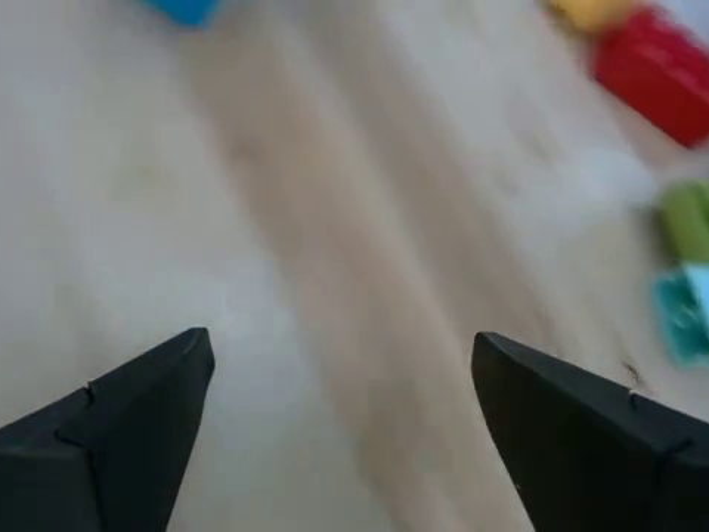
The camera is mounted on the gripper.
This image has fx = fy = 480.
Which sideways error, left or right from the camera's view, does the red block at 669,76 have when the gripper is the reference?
Right
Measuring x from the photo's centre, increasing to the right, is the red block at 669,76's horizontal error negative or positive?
Positive
